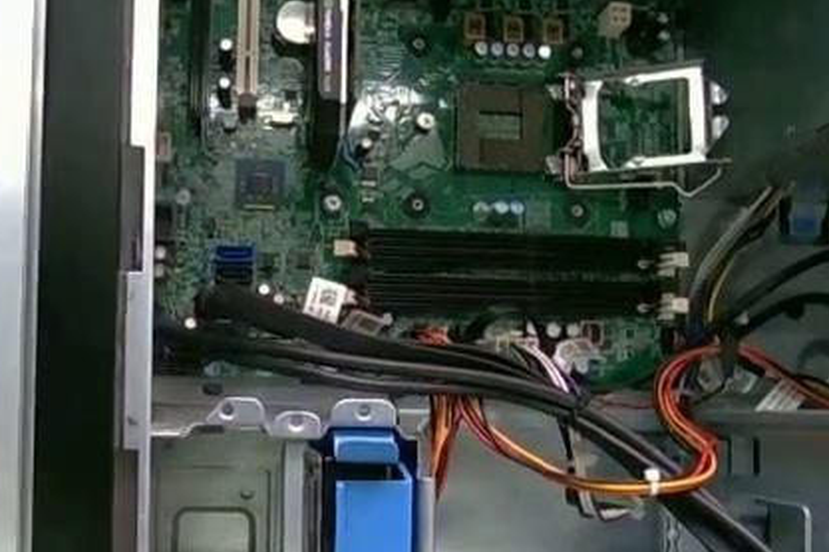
**Question:** If the camera pans steadily, which direction, left or right, makes the chip near (x=261, y=177) drop out of view soonest?
**Answer:** right

**Question:** If the left and right halves of the photo were swapped, would the chip near (x=261, y=177) end up in the right half?
**Answer:** yes

